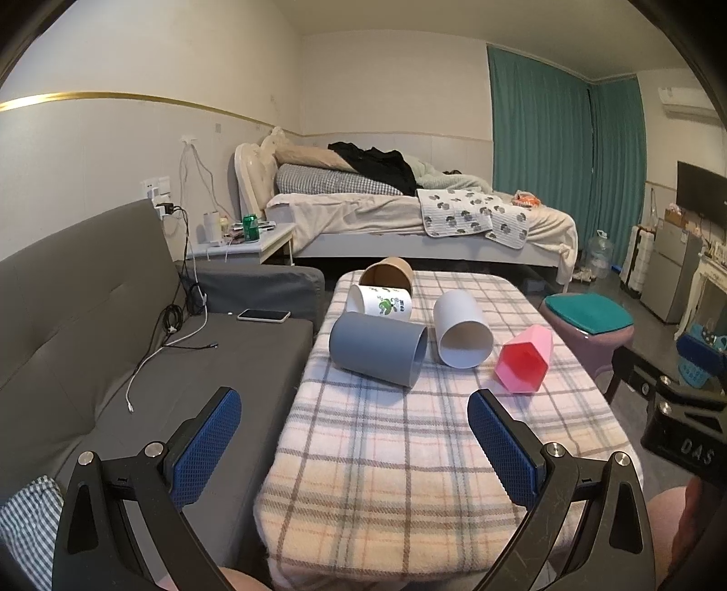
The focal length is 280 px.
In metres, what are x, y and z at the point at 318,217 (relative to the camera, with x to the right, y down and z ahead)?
(-0.192, -0.529, 1.498)

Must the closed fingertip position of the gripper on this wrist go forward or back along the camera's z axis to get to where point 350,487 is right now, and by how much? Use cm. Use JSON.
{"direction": "forward", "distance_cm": 7.0}

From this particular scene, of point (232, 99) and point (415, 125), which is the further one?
point (415, 125)

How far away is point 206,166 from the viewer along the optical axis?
111.6 cm

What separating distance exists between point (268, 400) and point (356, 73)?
316.5 centimetres

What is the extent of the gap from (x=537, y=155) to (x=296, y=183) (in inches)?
110.40

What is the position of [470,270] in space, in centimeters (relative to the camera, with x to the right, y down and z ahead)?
(78.8, -27.5, 175.0)

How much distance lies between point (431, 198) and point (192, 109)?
4.452 ft

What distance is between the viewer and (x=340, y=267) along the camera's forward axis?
6.259ft

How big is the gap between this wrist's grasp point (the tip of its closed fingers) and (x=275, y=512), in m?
0.148

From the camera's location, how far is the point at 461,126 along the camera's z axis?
233.6 centimetres

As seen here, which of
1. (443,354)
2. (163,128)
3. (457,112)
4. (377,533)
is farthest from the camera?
(457,112)

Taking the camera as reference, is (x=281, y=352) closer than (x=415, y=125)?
Yes

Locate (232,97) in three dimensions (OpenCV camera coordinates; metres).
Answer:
(-0.721, -1.281, 1.195)

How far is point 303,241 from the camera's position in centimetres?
153.8

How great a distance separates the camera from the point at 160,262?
0.748 metres

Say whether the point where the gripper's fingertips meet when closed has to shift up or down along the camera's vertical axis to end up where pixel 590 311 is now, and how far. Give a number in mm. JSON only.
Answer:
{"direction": "up", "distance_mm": 36}

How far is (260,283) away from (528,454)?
0.884 meters

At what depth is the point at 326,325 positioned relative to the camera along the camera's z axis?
43.7 centimetres

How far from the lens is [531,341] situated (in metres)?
0.260

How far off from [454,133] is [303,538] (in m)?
3.229

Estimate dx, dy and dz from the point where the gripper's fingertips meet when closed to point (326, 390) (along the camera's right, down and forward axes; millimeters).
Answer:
(-30, 54, 178)

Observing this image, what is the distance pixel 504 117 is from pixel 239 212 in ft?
9.603

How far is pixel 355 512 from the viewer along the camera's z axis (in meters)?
0.179

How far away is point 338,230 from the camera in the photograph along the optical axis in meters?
1.516

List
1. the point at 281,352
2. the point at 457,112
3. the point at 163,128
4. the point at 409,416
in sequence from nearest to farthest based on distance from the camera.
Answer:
1. the point at 409,416
2. the point at 281,352
3. the point at 163,128
4. the point at 457,112

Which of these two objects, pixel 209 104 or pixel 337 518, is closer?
pixel 337 518
